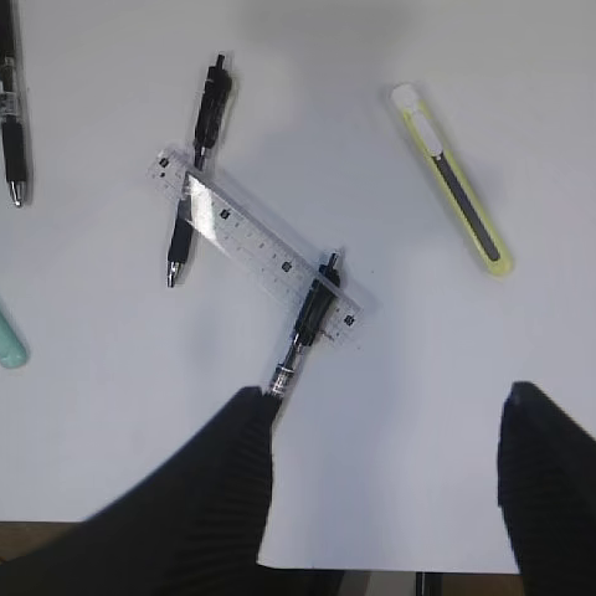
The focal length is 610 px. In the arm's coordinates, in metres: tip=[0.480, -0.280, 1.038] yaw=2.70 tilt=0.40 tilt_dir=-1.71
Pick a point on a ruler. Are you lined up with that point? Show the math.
Ruler: pixel (260, 251)
Going straight down, the gripper lands at: (423, 297)
Offset right in the picture ≈ -0.098 m
Offset up in the picture ≈ 0.028 m
Picture right, in the arm's axes = (cos(yaw), sin(yaw)) = (cos(2.70), sin(2.70)) = (-0.904, 0.427)
Picture up, in the arm's axes = (-sin(yaw), cos(yaw)) = (-0.427, -0.904)
Move = offset right × picture right + offset up × picture up = -0.098 × (-0.904, 0.427) + 0.028 × (-0.427, -0.904) = (0.077, -0.067) m
New position = tip + move = (0.480, -0.280) + (0.077, -0.067) = (0.557, -0.347) m
Distance to move = √(0.077² + (-0.067)²) = 0.102 m
Lined up (within 0.02 m)? 0.102 ≥ 0.02, so no
